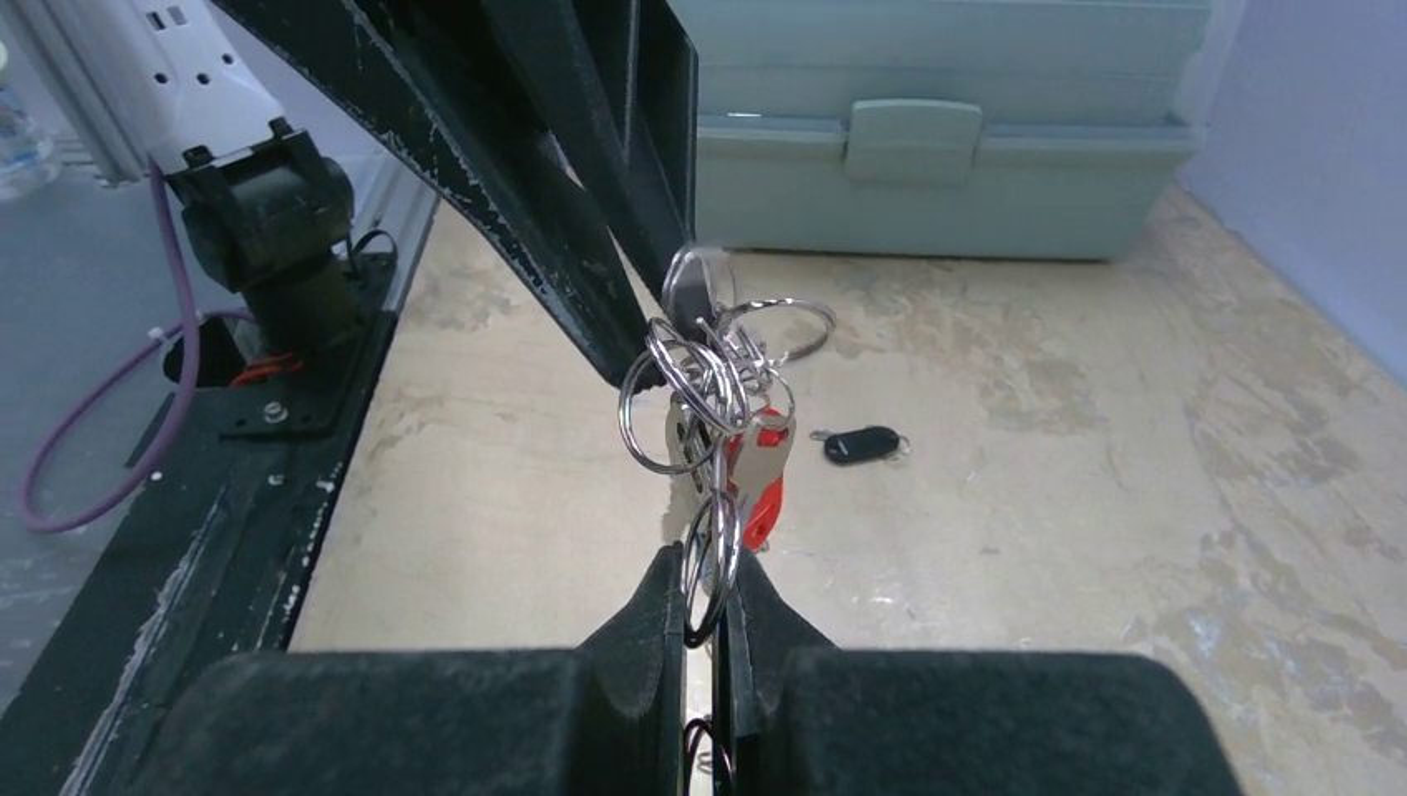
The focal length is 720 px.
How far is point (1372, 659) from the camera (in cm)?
35.4
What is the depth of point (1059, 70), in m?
0.484
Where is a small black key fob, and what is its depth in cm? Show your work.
Pixel: (871, 443)
Endpoints: (823, 453), (901, 436)
Size in pixels = √((901 − 823)² + (453 − 436)²) = 80 px
Physical size ≈ 5.2 cm
Depth = focal length × physical size ÷ size in pixels = 720 × 5.2 ÷ 80 = 46.8 cm
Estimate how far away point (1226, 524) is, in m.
0.411
